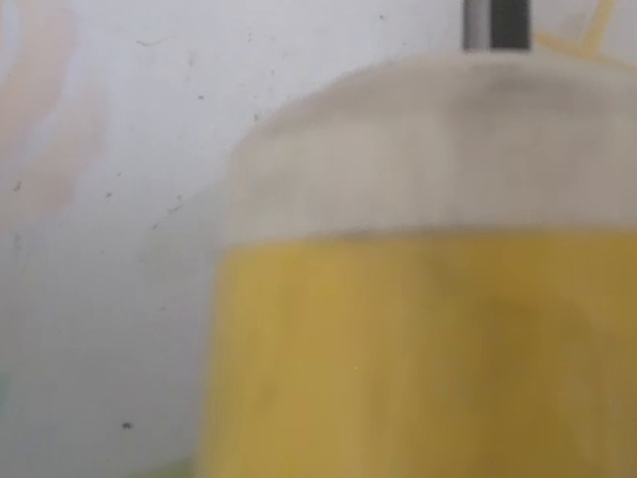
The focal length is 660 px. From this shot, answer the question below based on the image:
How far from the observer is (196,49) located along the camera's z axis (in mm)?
146

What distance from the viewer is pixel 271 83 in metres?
0.141

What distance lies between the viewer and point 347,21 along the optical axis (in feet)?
0.454

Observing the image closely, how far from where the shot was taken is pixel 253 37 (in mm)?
143

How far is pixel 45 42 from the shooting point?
0.509 feet

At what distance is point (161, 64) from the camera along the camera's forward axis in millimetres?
148

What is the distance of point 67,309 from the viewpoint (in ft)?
0.475

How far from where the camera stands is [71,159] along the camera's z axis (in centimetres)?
14.9

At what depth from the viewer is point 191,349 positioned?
0.137 m
